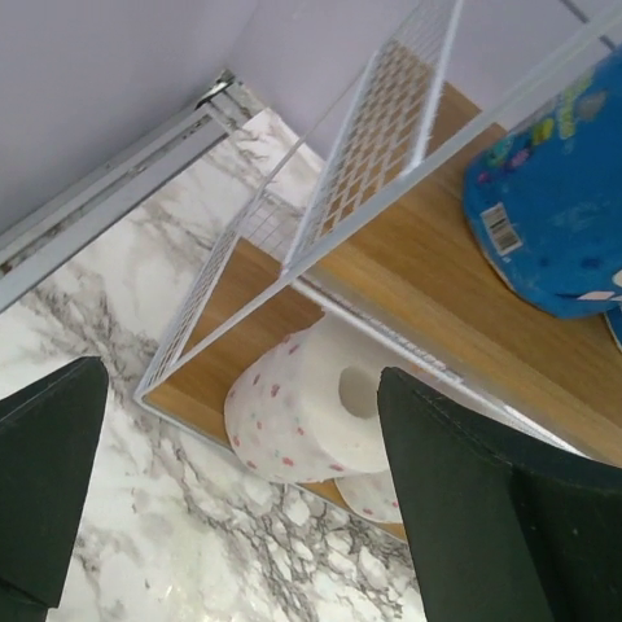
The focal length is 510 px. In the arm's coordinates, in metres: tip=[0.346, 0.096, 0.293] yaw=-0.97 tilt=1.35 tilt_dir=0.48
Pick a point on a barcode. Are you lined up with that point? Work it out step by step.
Barcode: pixel (506, 240)
Where the gripper would land if it went straight down: (79, 486)
Offset right in the image ≈ 0.148 m
Offset up in the image ≈ 0.096 m
Image right, in the arm's axes = (cos(yaw), sin(yaw)) = (cos(-0.97), sin(-0.97)) = (0.565, -0.825)
Image up, in the arm's axes = (-sin(yaw), cos(yaw)) = (0.825, 0.565)
Move = offset right × image right + offset up × image up = 0.148 × (0.565, -0.825) + 0.096 × (0.825, 0.565) = (0.163, -0.068) m
Goal = tip + move = (0.346, 0.096) + (0.163, -0.068) = (0.509, 0.028) m
Distance to move = √(0.163² + (-0.068)²) = 0.177 m
Lined up (within 0.02 m)? 0.177 ≥ 0.02, so no
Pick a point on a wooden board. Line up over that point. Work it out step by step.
Wooden board: pixel (192, 395)
Where the gripper would land if it went straight down: (79, 486)
Offset right in the image ≈ 0.078 m
Offset up in the image ≈ 0.075 m
Image right, in the arm's axes = (cos(yaw), sin(yaw)) = (cos(-0.97), sin(-0.97)) = (0.565, -0.825)
Image up, in the arm's axes = (-sin(yaw), cos(yaw)) = (0.825, 0.565)
Move = offset right × image right + offset up × image up = 0.078 × (0.565, -0.825) + 0.075 × (0.825, 0.565) = (0.106, -0.022) m
Goal = tip + move = (0.346, 0.096) + (0.106, -0.022) = (0.452, 0.074) m
Distance to move = √(0.106² + (-0.022)²) = 0.108 m
Lined up to begin with (within 0.02 m)? 0.108 ≥ 0.02, so no
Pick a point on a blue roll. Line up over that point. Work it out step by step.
Blue roll: pixel (566, 200)
Where the gripper would land if it went straight down: (79, 486)
Offset right in the image ≈ 0.147 m
Offset up in the image ≈ 0.097 m
Image right, in the arm's axes = (cos(yaw), sin(yaw)) = (cos(-0.97), sin(-0.97)) = (0.565, -0.825)
Image up, in the arm's axes = (-sin(yaw), cos(yaw)) = (0.825, 0.565)
Move = offset right × image right + offset up × image up = 0.147 × (0.565, -0.825) + 0.097 × (0.825, 0.565) = (0.163, -0.066) m
Goal = tip + move = (0.346, 0.096) + (0.163, -0.066) = (0.509, 0.030) m
Distance to move = √(0.163² + (-0.066)²) = 0.176 m
Lined up to begin with (within 0.02 m)? 0.176 ≥ 0.02, so no
